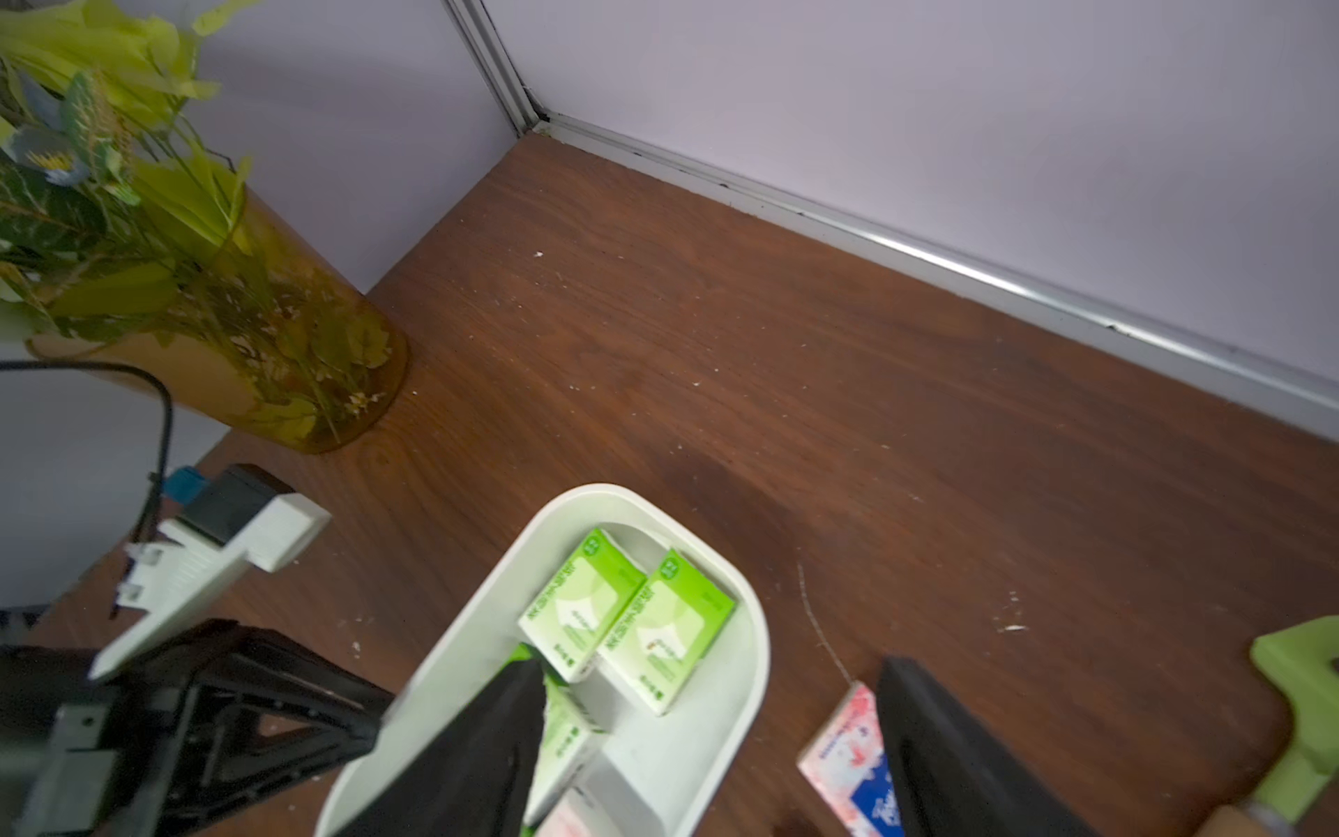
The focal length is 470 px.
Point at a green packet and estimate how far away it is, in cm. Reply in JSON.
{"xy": [667, 629], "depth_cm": 27.8}
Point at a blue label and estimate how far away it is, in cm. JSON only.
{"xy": [872, 797], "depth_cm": 23.0}
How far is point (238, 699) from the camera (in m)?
0.21
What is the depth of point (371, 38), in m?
0.46
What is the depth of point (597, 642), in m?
0.29
